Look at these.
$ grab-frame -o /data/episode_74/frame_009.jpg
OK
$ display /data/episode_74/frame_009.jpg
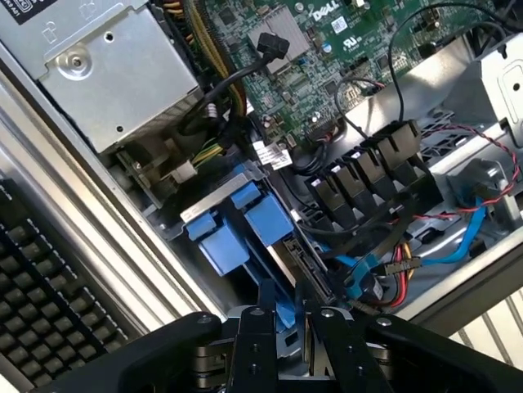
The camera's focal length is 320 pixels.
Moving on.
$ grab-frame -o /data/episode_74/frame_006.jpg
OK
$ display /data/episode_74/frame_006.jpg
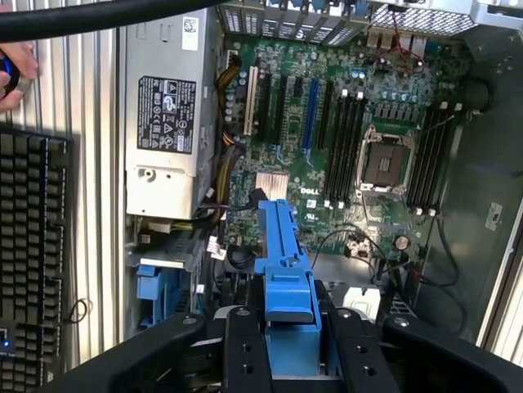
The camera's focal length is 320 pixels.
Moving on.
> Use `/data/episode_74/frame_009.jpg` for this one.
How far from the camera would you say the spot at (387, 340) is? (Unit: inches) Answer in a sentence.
The spot at (387, 340) sits about 3.9 inches away.
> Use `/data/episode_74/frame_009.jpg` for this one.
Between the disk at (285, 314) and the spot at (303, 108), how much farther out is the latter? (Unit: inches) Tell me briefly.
Estimated 3.5 inches.
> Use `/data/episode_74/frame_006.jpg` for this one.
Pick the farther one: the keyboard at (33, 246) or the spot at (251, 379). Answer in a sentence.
The keyboard at (33, 246) is the farther one.
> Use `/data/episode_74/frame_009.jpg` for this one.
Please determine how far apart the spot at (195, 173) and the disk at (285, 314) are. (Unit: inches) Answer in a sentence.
My estimate is 4.8 inches.
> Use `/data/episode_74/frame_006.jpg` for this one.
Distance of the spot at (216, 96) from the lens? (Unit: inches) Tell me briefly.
About 15.0 inches.
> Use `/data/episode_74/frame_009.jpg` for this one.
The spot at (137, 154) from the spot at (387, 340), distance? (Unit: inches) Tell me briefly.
6.9 inches
